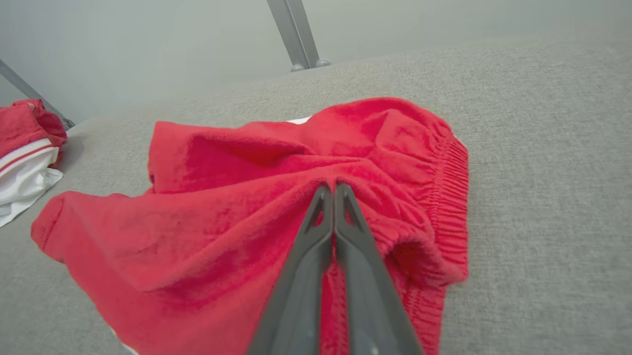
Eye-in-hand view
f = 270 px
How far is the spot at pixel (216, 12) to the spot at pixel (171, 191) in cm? around 60.6cm
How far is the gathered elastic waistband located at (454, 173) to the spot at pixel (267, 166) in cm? around 10.8cm
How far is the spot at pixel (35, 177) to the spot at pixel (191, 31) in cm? around 48.7cm
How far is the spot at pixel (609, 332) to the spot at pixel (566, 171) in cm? around 8.8cm
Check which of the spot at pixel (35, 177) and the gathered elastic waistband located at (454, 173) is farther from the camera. the spot at pixel (35, 177)
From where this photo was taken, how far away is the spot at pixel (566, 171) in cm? around 15.2cm
